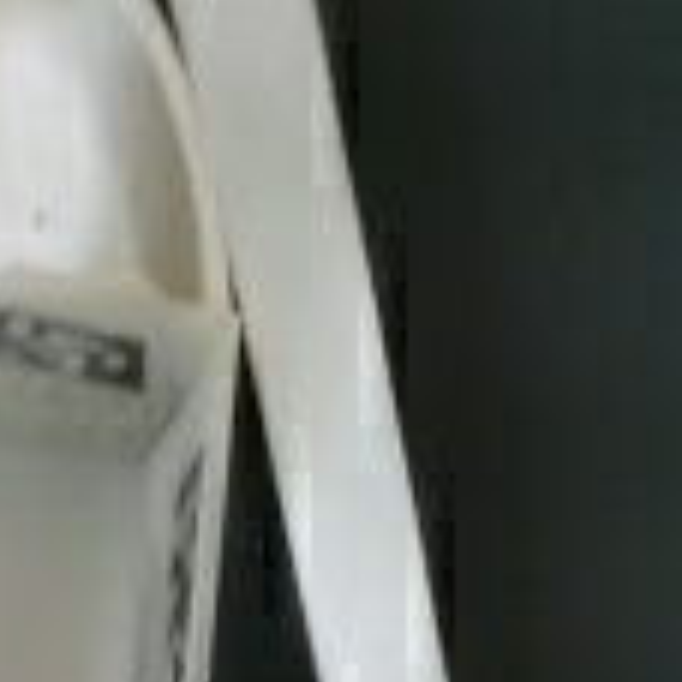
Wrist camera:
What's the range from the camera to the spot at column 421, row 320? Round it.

Looks like 19 cm.

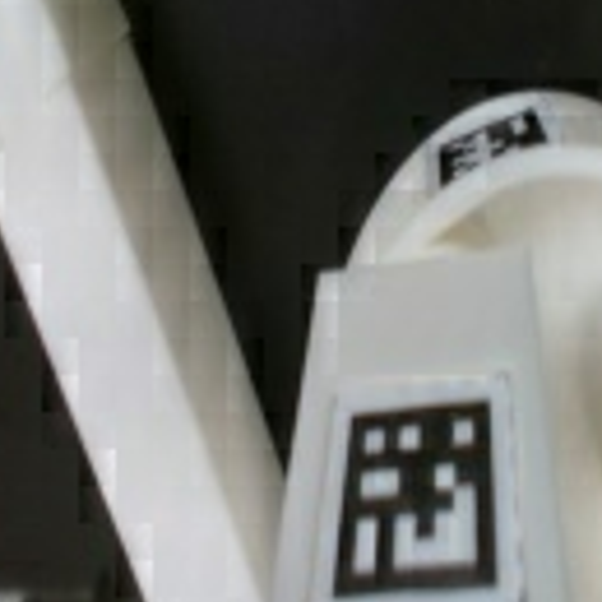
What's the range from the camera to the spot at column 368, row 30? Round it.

Looks like 15 cm.

